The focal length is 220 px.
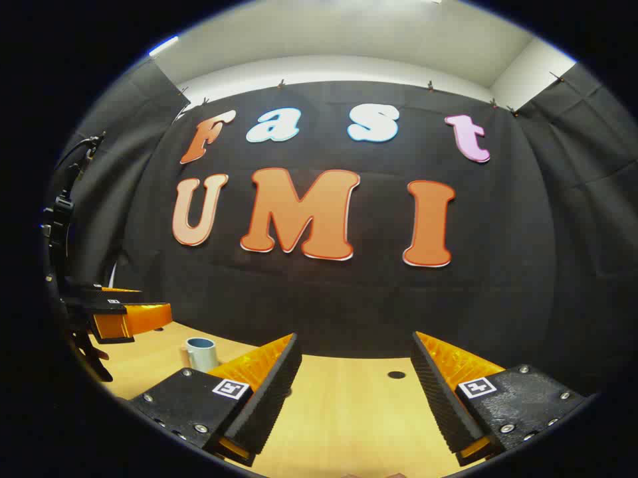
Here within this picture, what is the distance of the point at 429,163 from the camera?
0.577 m

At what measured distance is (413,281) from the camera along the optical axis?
536 millimetres

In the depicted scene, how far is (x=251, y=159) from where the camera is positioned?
0.713m

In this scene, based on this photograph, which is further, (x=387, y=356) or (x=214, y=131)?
(x=214, y=131)

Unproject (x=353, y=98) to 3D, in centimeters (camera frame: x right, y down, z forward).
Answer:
(11.2, -66.6, 69.9)

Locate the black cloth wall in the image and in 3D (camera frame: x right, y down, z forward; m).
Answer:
[351,299], at (0.088, 0.189, 0.566)

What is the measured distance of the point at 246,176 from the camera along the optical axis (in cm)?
69.7

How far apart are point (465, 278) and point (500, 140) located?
659 mm

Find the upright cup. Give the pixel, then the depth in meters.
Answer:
[201, 354], 0.335 meters

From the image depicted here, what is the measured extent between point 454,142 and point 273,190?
652mm

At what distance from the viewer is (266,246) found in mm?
632

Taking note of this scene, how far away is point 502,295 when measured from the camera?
1.511 feet

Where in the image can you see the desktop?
(345, 412)

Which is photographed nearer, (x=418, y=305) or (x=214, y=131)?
(x=418, y=305)

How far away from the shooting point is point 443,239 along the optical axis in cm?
53.1

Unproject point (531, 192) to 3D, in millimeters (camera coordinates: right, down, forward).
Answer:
(767, -214, 467)

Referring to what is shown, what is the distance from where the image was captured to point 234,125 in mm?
785

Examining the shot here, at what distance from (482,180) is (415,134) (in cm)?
29.6

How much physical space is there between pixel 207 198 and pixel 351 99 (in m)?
0.726
